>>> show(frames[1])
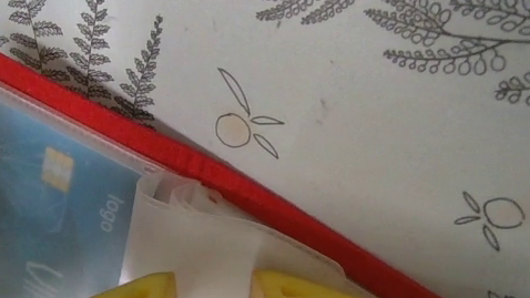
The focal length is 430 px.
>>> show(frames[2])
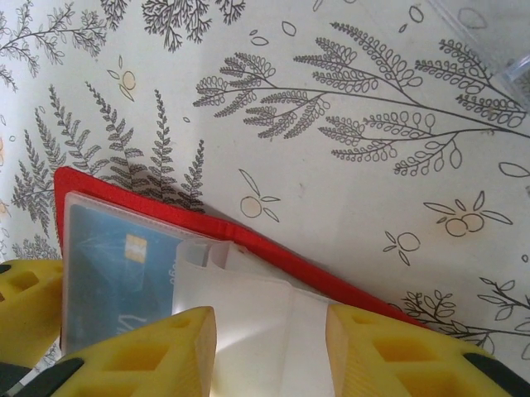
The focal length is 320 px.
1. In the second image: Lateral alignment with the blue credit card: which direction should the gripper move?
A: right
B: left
B: left
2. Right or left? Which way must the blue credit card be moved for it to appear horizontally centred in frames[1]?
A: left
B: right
B: right
